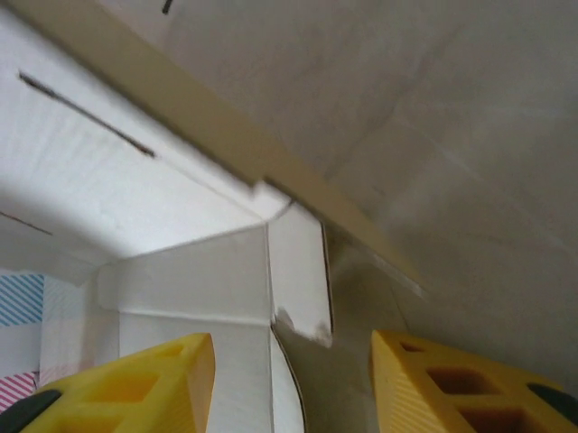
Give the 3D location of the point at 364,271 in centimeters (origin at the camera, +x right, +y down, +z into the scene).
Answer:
(2.4, 1.6, 10.6)

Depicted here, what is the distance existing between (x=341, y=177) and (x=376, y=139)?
0.054 ft

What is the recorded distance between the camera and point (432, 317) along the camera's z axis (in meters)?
0.090

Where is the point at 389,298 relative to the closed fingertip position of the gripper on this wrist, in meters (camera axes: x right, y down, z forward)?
(0.028, -0.012, 0.007)

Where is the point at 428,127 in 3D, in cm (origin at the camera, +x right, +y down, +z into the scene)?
(3.8, -2.4, 9.3)

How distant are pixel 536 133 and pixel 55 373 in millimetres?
587

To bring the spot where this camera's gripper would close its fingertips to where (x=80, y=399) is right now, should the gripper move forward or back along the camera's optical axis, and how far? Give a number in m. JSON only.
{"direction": "back", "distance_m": 0.031}

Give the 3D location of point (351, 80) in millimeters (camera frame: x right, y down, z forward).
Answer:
(21, -44, 113)

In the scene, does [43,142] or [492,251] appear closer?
[492,251]

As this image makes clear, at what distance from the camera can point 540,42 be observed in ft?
0.245

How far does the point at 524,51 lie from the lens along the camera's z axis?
77mm

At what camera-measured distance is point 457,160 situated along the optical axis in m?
0.087

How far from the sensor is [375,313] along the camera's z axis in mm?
103

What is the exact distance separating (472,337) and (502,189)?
0.035 metres

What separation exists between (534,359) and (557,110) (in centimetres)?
5.2

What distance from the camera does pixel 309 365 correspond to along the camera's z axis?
4.78 inches

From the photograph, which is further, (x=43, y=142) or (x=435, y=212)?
(x=43, y=142)

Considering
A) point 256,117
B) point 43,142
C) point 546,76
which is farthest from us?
point 256,117

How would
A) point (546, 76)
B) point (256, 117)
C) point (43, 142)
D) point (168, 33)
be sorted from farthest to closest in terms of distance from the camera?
point (168, 33) → point (256, 117) → point (43, 142) → point (546, 76)

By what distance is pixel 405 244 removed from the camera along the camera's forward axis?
96 millimetres

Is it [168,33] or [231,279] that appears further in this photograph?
[168,33]

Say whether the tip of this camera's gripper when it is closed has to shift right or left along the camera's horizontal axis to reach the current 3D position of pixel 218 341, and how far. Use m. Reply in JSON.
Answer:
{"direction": "left", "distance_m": 0.032}

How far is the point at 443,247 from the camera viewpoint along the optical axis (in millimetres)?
89

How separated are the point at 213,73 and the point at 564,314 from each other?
0.563 feet

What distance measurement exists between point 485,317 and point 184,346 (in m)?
0.069

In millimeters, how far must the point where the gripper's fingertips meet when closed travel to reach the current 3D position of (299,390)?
41

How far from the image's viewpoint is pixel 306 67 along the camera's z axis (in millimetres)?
129
